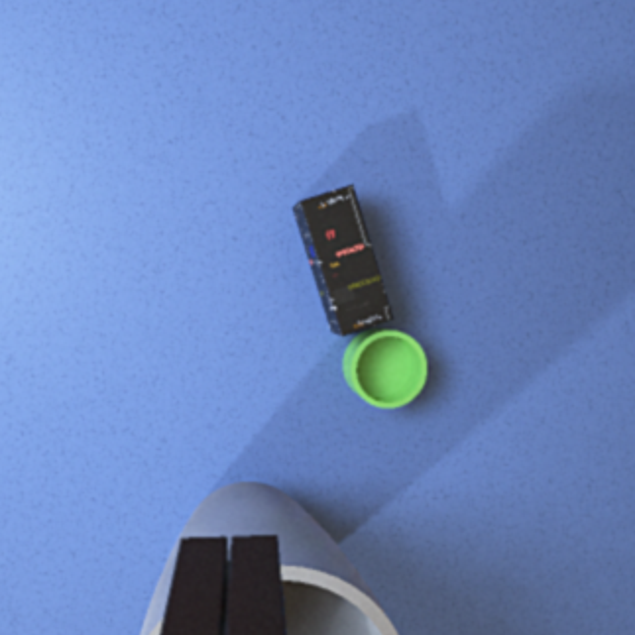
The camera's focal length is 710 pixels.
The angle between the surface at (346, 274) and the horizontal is 0°.
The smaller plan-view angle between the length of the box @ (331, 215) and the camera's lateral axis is 72°.
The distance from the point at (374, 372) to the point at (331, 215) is 9 cm.
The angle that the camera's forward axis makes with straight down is 9°.
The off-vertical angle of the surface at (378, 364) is 90°.
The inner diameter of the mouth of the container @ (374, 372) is 3 cm.
